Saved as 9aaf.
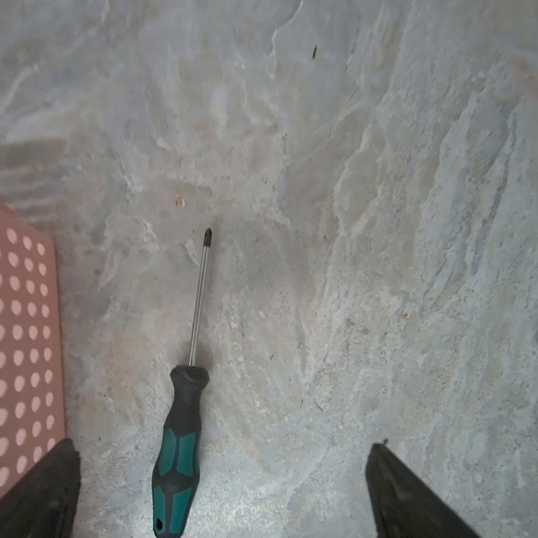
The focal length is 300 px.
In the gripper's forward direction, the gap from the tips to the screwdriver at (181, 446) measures 7.3 centimetres.
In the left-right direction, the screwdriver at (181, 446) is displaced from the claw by 3.5 centimetres left.
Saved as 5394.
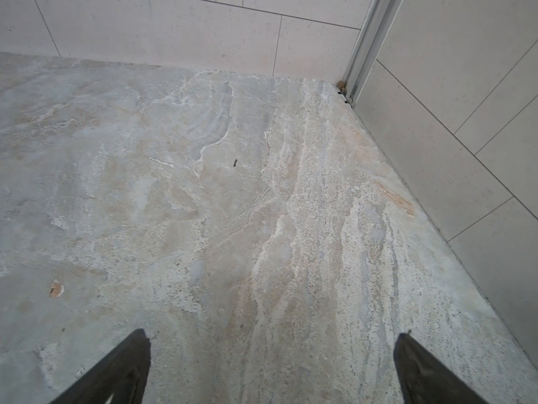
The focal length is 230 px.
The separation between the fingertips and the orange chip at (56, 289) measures 15.5 centimetres.
